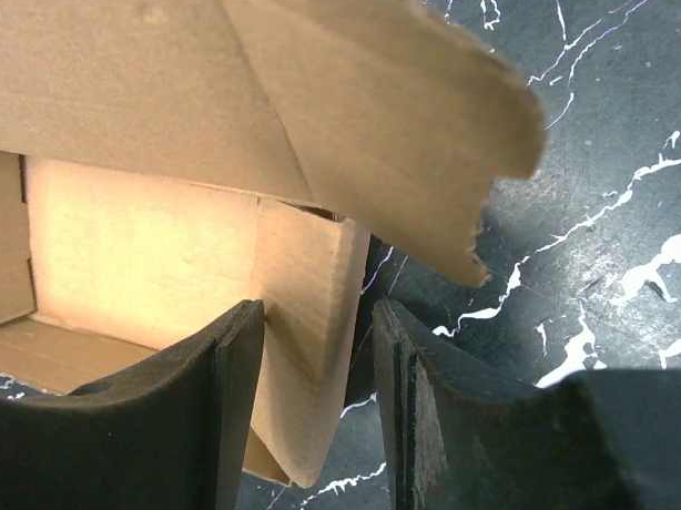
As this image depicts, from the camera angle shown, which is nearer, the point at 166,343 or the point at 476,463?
the point at 476,463

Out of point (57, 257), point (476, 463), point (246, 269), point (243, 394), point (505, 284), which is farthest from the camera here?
point (57, 257)

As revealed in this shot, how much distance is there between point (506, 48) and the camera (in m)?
0.158

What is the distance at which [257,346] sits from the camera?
147 mm

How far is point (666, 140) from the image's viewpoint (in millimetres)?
141

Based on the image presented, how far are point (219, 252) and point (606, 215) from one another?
14.9cm

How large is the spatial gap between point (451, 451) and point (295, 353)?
0.268 ft

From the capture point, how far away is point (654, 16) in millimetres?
141

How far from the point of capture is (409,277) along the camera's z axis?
0.573 ft

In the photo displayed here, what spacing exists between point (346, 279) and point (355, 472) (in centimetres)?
10.4

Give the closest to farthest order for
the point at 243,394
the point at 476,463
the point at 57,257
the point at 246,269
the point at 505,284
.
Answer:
the point at 476,463 → the point at 243,394 → the point at 505,284 → the point at 246,269 → the point at 57,257

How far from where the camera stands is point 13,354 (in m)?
0.194

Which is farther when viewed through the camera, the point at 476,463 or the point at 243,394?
the point at 243,394

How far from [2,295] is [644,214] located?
0.903ft

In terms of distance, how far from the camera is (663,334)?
0.143 metres

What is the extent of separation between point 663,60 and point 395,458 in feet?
0.493

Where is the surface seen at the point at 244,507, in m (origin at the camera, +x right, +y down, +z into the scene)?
(-0.047, 0.123, 0.210)

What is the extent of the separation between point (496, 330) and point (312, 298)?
7.5cm

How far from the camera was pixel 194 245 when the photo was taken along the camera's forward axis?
191 mm

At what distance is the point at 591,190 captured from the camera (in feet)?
0.490

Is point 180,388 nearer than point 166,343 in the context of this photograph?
Yes

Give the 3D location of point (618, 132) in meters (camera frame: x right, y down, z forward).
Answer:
(0.093, -0.041, 0.146)

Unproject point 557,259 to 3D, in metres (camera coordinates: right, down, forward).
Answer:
(0.077, 0.002, 0.154)
